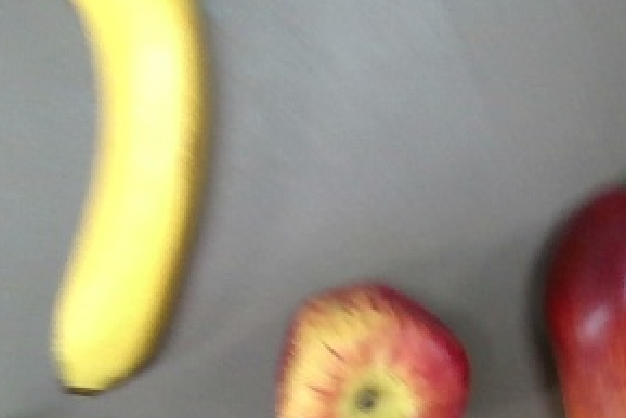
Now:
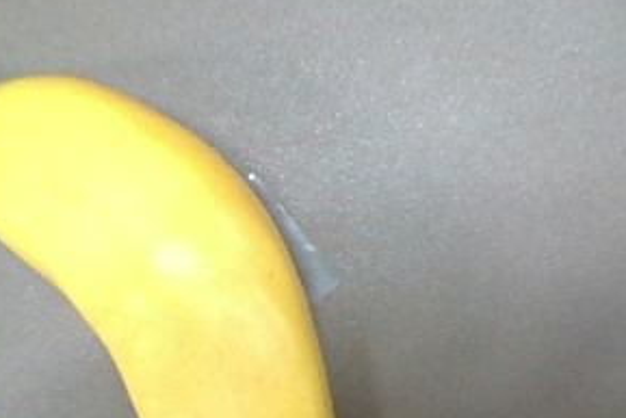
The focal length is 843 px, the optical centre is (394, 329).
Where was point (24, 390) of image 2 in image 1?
[31, 46]
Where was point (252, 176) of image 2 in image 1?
out of view
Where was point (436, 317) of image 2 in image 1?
[270, 44]
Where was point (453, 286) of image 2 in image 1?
[282, 28]
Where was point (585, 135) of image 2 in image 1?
out of view
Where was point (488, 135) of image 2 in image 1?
out of view
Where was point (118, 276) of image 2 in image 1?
out of view
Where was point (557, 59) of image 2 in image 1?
out of view
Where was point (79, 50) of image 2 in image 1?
out of view
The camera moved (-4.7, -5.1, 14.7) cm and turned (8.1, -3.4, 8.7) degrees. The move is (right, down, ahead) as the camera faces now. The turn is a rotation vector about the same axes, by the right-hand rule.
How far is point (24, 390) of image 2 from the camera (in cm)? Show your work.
Same point in image 1: (31, 46)
Lens distortion: small
Without the rotation = (31, 46) rotated by (-8.1, 3.4, -8.7) degrees = (72, 229)
Parallax in y = 229 - 390 = -161 px
Pixels from centre = 229 - 329 = -100 px
Depth = (focal length · move down - pixels from centre · move ahead) / parallax = (843 · (-5.1) - (-100) · 14.7) / (-161) = (-4299.3 - (-1470)) / (-161) = -2829.3 / (-161) = 17.6 cm
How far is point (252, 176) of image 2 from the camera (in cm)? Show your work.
Same point in image 1: out of view, so can't triangulate
Depth ≈ 17.0 cm
